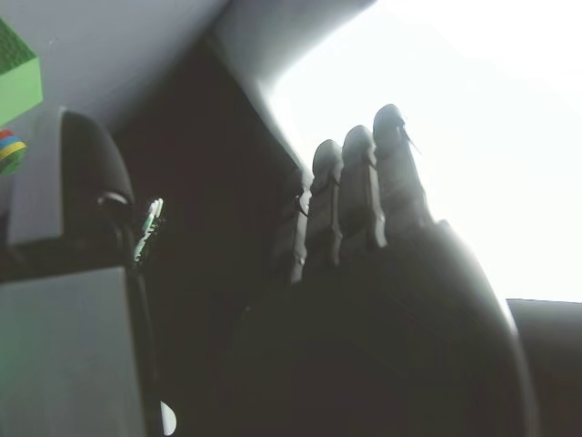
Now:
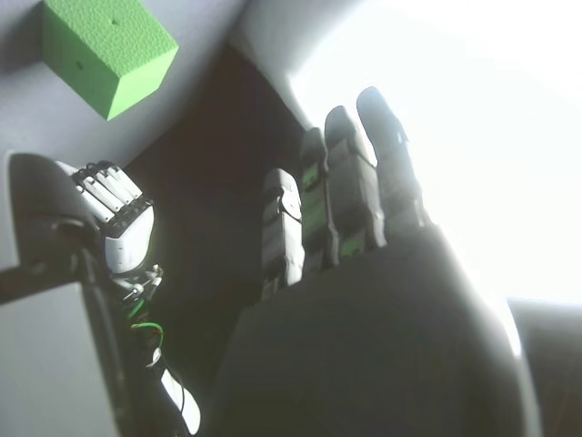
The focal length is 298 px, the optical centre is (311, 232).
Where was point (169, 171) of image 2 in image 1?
[131, 161]
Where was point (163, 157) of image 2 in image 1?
[126, 147]
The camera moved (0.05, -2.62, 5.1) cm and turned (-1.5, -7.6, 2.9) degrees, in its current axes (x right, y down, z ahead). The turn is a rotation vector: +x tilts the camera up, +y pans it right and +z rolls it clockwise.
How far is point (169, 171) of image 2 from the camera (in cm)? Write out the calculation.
Match in image 1: (131, 161)
Lens distortion: small
With the camera's turn undone = (131, 161) rotated by (1.5, 7.6, -2.9) degrees = (177, 165)
Shift in x = 177 − 169 = 8 px, too small to triangulate
Depth ≈ 83.7 cm
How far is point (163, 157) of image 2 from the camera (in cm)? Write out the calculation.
Match in image 1: (126, 147)
Lens distortion: small
With the camera's turn undone = (126, 147) rotated by (1.5, 7.6, -2.9) degrees = (172, 153)
Shift in x = 172 − 163 = 9 px, too small to triangulate
Depth ≈ 83.4 cm
